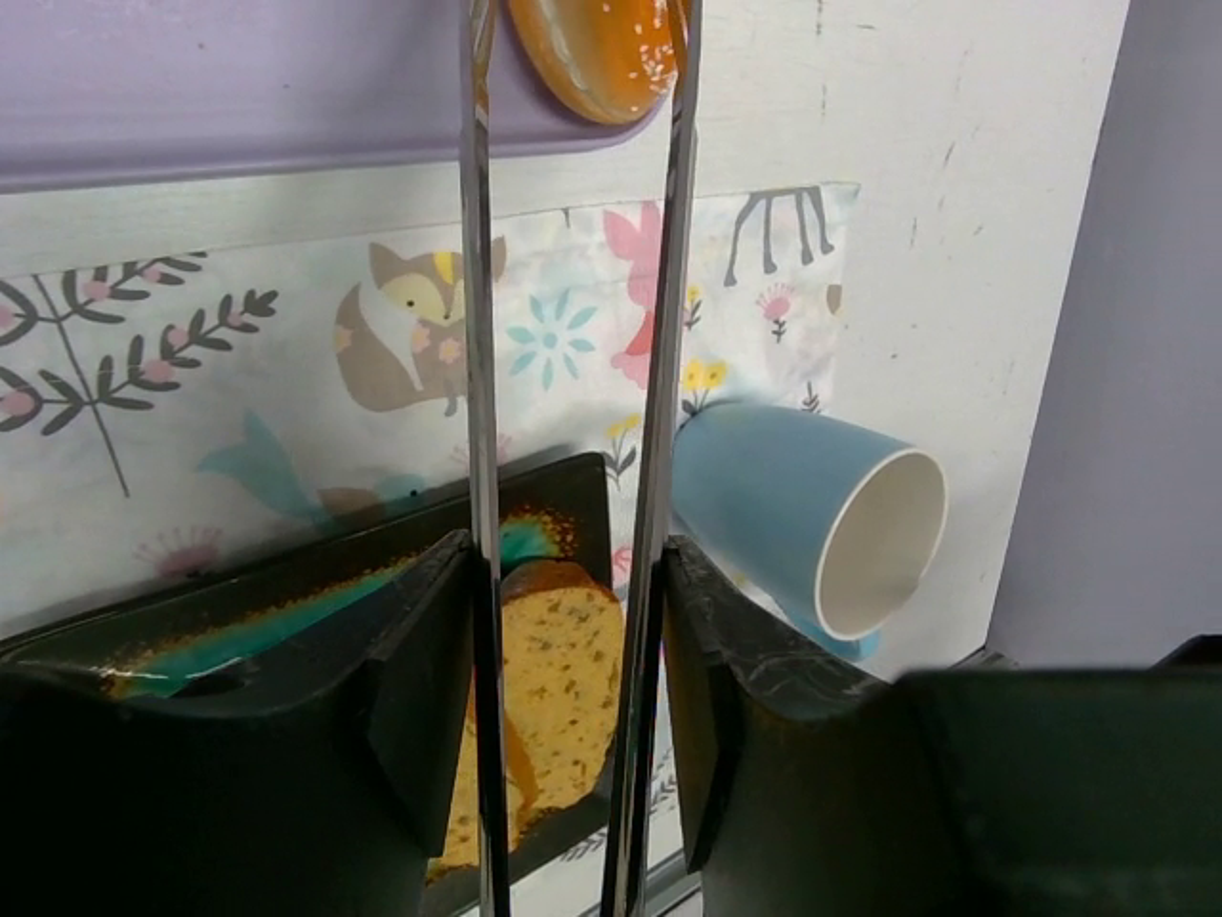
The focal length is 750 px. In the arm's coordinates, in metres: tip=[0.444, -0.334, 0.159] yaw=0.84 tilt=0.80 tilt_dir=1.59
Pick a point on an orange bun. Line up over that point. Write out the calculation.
Orange bun: at (592, 39)
Spot straight below the gripper: (338, 395)
Offset right in the picture ≈ 0.075 m
Offset up in the picture ≈ 0.108 m
Picture right, in the arm's axes = (cos(yaw), sin(yaw)) = (cos(0.84), sin(0.84)) = (0.667, 0.745)
Picture up, in the arm's axes = (-sin(yaw), cos(yaw)) = (-0.745, 0.667)
Move = offset right × picture right + offset up × picture up = 0.075 × (0.667, 0.745) + 0.108 × (-0.745, 0.667) = (-0.030, 0.128) m
New position = tip + move = (0.444, -0.334) + (-0.030, 0.128) = (0.414, -0.206) m
Length of the move = √((-0.030)² + 0.128²) = 0.131 m
Lined up before the move (within 0.02 m)? 0.131 ≥ 0.02, so no
